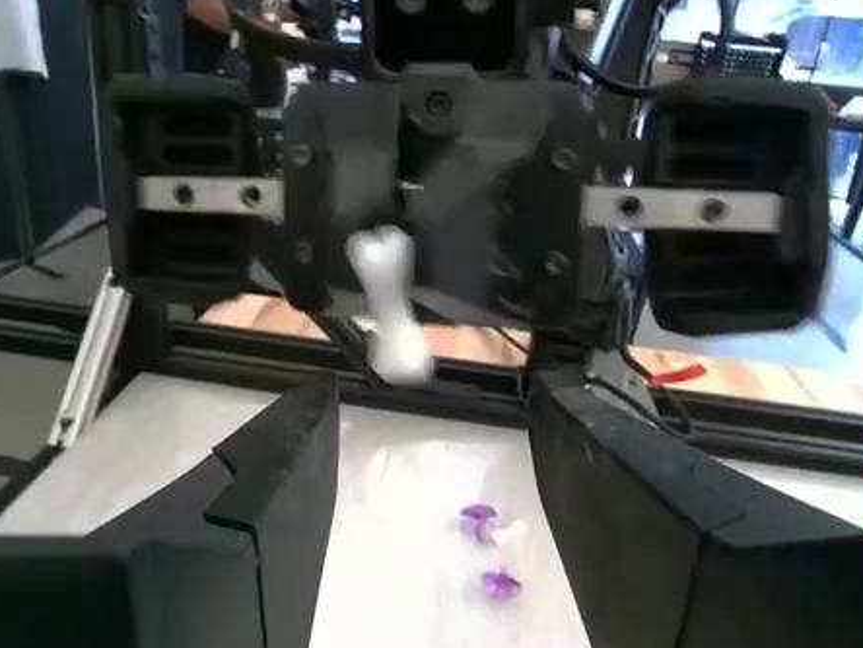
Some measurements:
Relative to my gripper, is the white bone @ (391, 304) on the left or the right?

left

